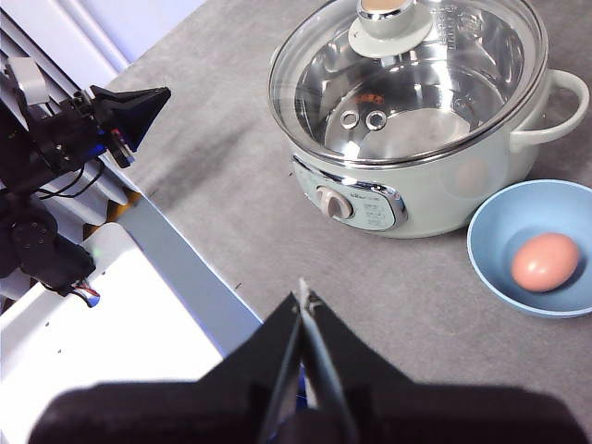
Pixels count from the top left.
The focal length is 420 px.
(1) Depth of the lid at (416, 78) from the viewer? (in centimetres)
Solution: 45.5 cm
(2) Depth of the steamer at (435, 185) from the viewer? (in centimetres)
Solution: 33.6 cm
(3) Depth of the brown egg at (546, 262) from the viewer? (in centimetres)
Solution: 34.0 cm
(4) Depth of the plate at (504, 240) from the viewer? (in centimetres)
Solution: 38.4 cm
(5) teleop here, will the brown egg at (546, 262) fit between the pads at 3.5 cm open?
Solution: no
